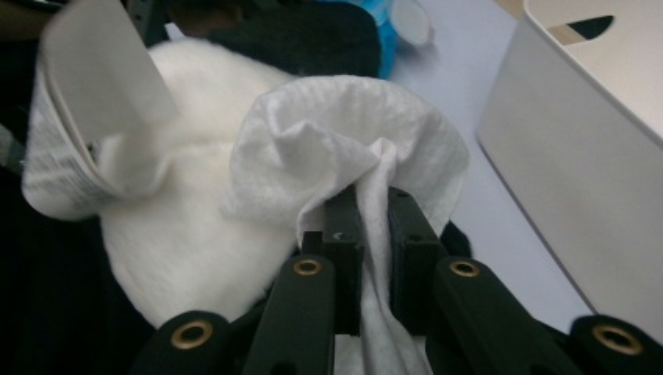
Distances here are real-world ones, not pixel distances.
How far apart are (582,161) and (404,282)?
233 millimetres

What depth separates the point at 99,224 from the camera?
39.3 centimetres

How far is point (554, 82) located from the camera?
243 mm

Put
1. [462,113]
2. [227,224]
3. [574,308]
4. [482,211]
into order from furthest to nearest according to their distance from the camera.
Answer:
[462,113]
[482,211]
[574,308]
[227,224]

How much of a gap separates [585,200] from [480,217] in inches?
3.57

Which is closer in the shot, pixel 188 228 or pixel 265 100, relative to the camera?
pixel 265 100

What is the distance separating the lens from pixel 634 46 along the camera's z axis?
0.34 metres

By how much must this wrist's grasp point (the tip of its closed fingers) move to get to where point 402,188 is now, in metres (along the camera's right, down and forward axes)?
(0.017, -0.006, 0.012)

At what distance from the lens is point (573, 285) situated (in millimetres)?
284

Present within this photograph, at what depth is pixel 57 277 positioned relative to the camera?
12.56 inches

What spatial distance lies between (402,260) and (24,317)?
0.37m

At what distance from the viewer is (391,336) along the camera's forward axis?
0.245 feet

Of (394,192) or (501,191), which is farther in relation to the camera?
(501,191)

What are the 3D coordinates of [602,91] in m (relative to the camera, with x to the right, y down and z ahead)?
(0.167, -0.059, 0.207)

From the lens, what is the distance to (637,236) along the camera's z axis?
0.705 ft

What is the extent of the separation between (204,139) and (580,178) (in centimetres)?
25.6

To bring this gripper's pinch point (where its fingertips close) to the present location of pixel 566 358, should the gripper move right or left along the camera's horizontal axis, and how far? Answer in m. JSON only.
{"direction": "right", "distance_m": 0.023}

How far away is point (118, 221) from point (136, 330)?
0.26 metres

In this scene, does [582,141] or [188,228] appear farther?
[582,141]

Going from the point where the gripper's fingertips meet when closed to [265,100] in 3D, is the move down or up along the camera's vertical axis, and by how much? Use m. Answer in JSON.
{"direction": "up", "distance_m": 0.033}

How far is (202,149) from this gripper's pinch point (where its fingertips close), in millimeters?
73

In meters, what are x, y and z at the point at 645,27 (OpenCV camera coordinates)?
(0.301, -0.154, 0.325)

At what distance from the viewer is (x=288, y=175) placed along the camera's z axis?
103 mm

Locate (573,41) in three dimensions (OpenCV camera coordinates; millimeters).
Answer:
(245, -148, 341)

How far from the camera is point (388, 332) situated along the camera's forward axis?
7.5 centimetres

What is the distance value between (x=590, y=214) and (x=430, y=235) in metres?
0.24

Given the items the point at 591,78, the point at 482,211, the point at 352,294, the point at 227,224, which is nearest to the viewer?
the point at 352,294
